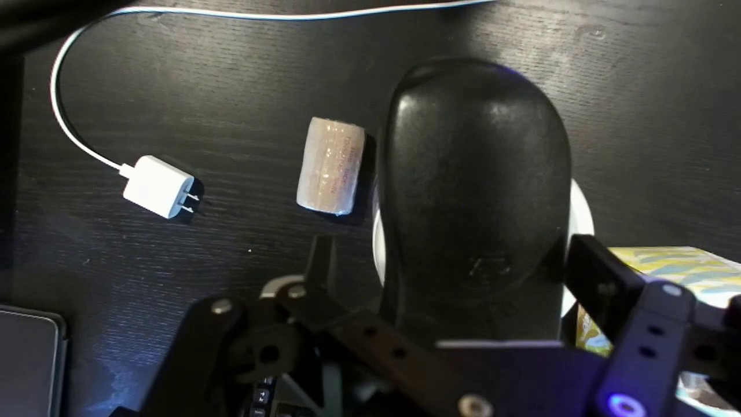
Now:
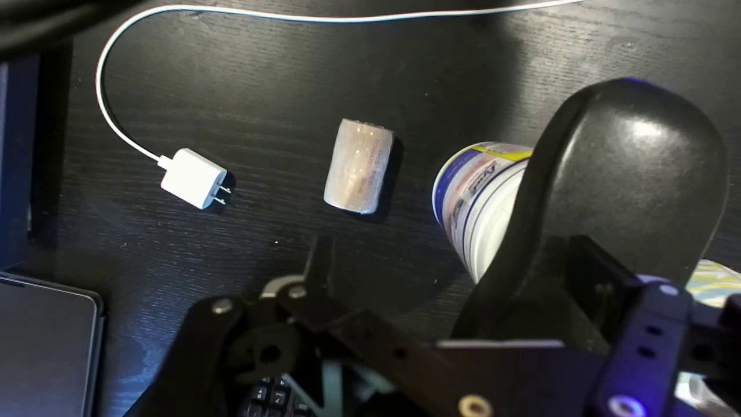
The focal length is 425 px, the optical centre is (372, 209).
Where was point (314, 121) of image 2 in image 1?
[284, 122]
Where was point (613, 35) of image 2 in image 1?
[580, 23]
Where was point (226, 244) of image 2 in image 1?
[196, 255]
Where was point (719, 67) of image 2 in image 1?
[686, 52]
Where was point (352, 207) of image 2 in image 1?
[326, 208]
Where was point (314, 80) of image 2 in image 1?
[282, 79]
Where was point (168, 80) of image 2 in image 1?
[128, 85]
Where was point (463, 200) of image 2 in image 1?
moved
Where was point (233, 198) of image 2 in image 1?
[202, 206]
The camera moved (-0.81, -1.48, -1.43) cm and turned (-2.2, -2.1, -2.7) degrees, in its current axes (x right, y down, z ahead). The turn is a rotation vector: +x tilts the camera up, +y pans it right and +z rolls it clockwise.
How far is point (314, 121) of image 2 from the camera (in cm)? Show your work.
Same point in image 1: (284, 122)
Lens distortion: small
Without the rotation = (284, 122) rotated by (2.2, 2.1, 2.7) degrees = (304, 102)
Disparity in y = 102 − 121 = -19 px
Pixels from centre = 102 − 209 = -107 px
Depth = (focal length × move down − pixels from centre × move ahead) / disparity = (425 × (-1.48) − (-107) × (-1.43)) / (-19) = (-629 − 153.01) / (-19) = -782.01 / (-19) = 41.2 cm
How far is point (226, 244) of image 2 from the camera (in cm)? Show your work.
Same point in image 1: (196, 255)
Lens distortion: small
Without the rotation = (196, 255) rotated by (2.2, 2.1, 2.7) degrees = (213, 230)
Disparity in y = 230 − 244 = -14 px
Pixels from centre = 230 − 209 = 21 px
Depth = (focal length × move down − pixels from centre × move ahead) / disparity = (425 × (-1.48) − 21 × (-1.43)) / (-14) = (-629 − (-30.03)) / (-14) = -598.97 / (-14) = 42.8 cm
